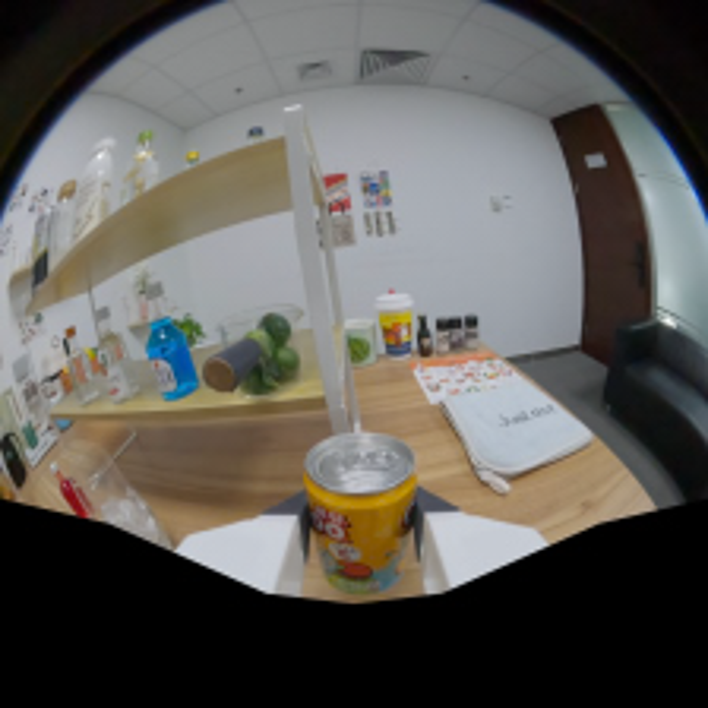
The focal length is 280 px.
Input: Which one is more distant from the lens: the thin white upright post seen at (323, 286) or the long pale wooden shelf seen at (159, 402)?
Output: the long pale wooden shelf
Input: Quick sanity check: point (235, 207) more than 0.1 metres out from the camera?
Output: yep
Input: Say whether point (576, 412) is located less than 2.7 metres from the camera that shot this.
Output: yep
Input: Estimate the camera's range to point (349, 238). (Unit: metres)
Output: roughly 1.824 metres
